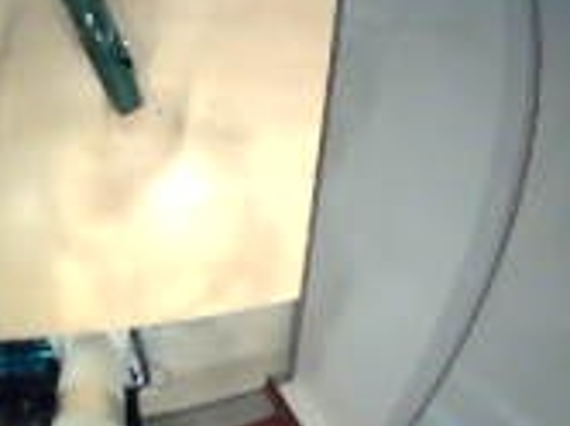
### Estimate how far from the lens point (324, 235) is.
The z-distance from the camera to point (324, 235) is 1.147 m.

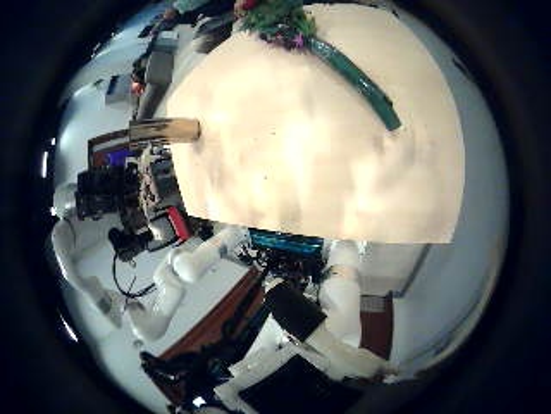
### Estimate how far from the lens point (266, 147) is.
The z-distance from the camera to point (266, 147) is 0.349 m.

